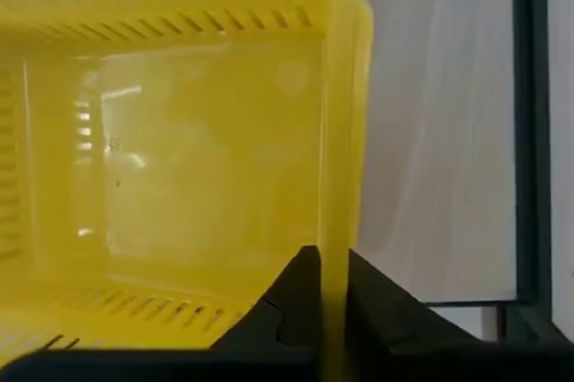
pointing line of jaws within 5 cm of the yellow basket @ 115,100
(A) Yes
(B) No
(B)
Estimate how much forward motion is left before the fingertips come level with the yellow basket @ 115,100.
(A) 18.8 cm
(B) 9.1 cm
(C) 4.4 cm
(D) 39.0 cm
(B)
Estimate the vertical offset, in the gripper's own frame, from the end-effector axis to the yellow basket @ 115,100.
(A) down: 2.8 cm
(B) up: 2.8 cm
(B)
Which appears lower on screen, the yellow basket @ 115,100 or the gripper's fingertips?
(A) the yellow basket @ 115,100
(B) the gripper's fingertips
(B)
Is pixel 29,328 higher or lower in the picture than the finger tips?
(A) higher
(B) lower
(B)
